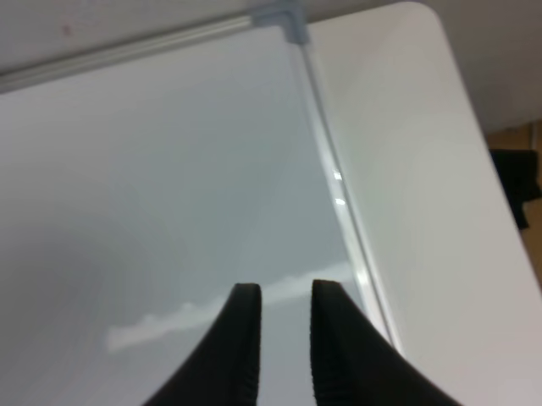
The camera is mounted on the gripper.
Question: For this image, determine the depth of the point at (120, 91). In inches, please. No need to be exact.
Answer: 18

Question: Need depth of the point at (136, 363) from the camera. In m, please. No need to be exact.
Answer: 0.39

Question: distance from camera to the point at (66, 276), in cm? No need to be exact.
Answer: 41

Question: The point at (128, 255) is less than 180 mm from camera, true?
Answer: No.

